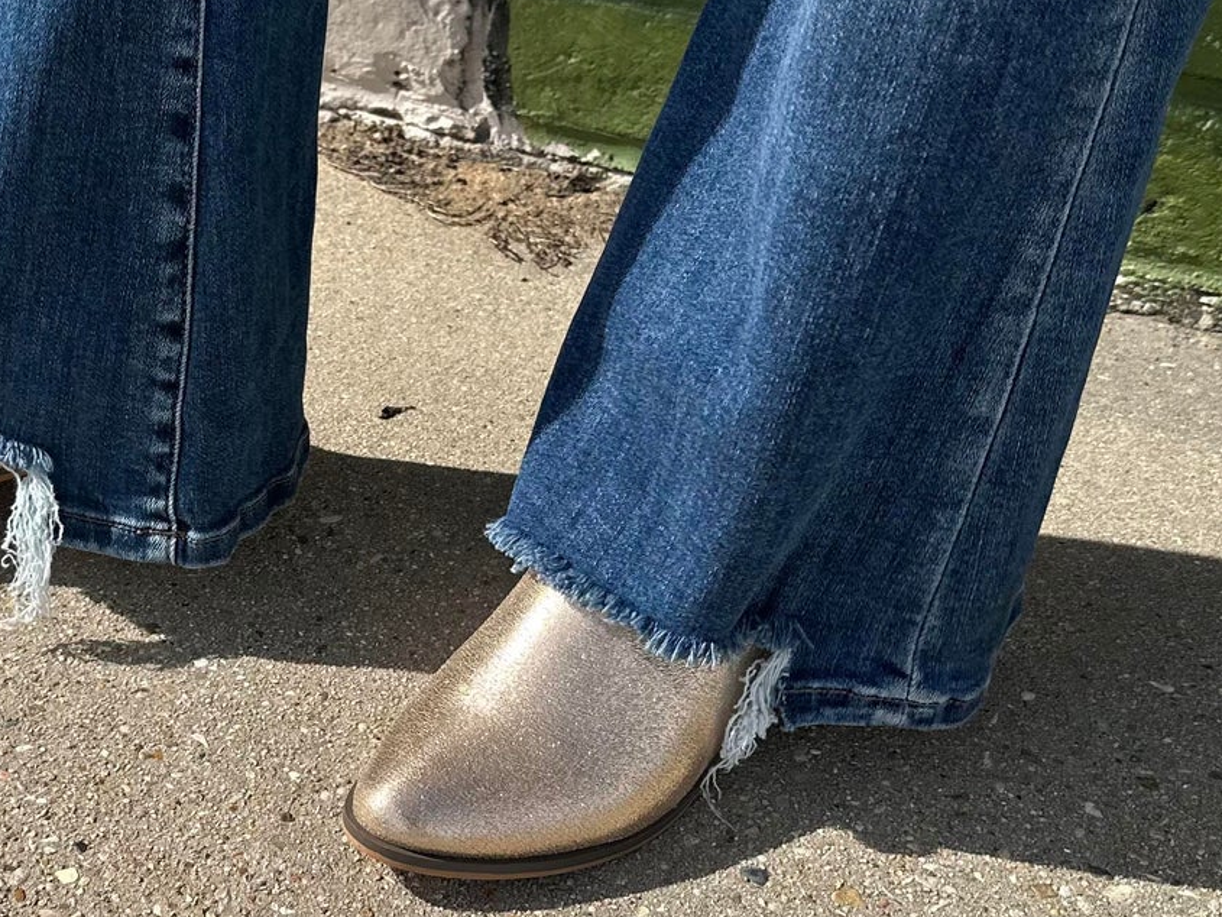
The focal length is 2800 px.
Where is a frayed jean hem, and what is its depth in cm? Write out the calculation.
Pixel: (723, 654)
Opposite edges: (489, 537), (940, 732)
Span in the image = sqrt((940 - 489)^2 + (732 - 537)^2) = 491 px
True span: about 16.7 cm
Distance = focal length * true span / span in the image = 2800 * 16.7 / 491 = 95.2 cm
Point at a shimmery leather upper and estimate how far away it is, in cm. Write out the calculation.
Pixel: (545, 738)
Opposite edges: (353, 799), (744, 673)
Span in the image = sqrt((744 - 353)^2 + (799 - 673)^2) = 411 px
True span: about 13.6 cm
Distance = focal length * true span / span in the image = 2800 * 13.6 / 411 = 92.7 cm
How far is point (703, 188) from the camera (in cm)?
92.3
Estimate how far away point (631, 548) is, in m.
0.93
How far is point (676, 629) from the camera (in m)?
0.93
